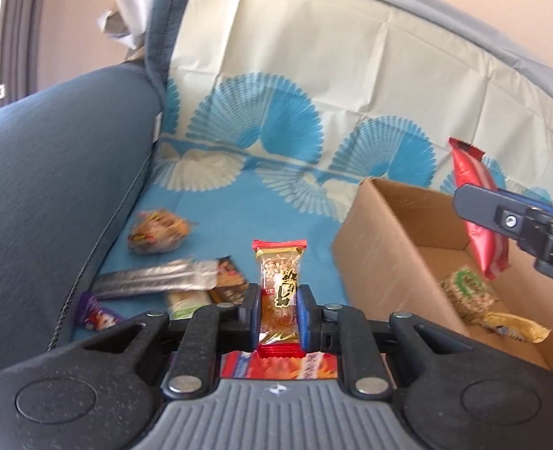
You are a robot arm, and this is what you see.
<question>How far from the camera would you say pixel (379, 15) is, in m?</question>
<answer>The camera is 0.540 m from pixel (379, 15).</answer>
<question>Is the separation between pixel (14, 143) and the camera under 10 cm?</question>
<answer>no</answer>
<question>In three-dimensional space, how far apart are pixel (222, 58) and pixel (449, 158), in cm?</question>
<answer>Just about 57.1 cm.</answer>
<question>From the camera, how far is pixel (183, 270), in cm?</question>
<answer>It's roughly 30.9 cm from the lens.</answer>
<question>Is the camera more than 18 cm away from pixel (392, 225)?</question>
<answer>yes</answer>
